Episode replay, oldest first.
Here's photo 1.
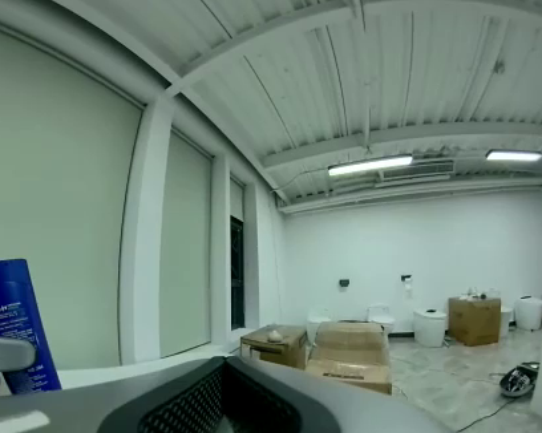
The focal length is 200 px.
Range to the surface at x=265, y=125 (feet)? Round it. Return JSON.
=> {"answer_ft": 8}
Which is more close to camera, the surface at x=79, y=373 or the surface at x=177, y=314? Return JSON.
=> {"answer": "surface at x=79, y=373"}
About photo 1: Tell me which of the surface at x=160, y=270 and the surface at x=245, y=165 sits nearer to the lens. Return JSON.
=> {"answer": "surface at x=160, y=270"}
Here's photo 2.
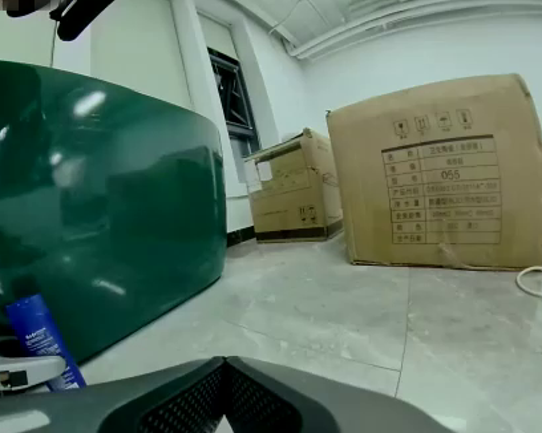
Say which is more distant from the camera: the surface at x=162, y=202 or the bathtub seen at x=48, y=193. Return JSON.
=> {"answer": "surface at x=162, y=202"}
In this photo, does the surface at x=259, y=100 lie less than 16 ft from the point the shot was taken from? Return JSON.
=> {"answer": true}
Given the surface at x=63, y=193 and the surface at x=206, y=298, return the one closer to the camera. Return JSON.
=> {"answer": "surface at x=63, y=193"}
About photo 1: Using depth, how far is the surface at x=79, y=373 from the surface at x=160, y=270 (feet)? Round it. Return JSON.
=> {"answer_ft": 3}
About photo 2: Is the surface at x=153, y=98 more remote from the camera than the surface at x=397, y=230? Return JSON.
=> {"answer": false}
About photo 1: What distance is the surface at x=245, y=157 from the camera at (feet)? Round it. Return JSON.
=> {"answer_ft": 9}
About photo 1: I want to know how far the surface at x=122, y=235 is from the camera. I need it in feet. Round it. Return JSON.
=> {"answer_ft": 4}
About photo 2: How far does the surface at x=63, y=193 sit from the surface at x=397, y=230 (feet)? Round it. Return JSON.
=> {"answer_ft": 2}
